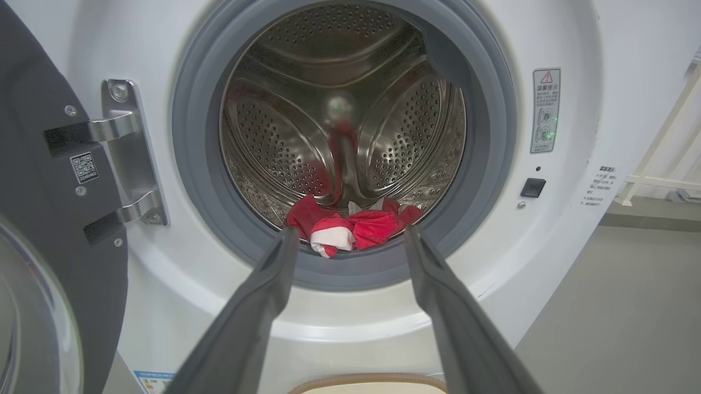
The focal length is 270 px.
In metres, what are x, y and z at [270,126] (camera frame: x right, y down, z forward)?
(-0.184, -0.196, 0.599)

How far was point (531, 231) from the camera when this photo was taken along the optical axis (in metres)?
0.32

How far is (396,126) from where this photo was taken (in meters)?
0.60

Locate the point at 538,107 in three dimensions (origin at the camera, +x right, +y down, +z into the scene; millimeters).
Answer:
(180, -102, 250)

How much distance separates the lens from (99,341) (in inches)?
8.51

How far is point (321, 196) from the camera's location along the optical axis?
692 millimetres

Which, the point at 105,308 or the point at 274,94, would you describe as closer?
the point at 105,308

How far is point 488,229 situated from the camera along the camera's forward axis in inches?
12.64

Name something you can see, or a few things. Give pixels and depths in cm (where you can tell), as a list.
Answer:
- drum (339,82): 55.3 cm
- washing machine door (32,163)

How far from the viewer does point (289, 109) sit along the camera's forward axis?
0.58m

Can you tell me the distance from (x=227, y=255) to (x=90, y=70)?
0.682 feet

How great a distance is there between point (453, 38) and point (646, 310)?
1167 mm

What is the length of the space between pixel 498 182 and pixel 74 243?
381 mm

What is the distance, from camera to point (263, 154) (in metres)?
0.63

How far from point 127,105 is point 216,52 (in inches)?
3.60

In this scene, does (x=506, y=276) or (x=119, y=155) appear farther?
(x=506, y=276)

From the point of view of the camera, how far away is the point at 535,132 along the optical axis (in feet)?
0.86

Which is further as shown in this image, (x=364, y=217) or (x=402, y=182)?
(x=402, y=182)
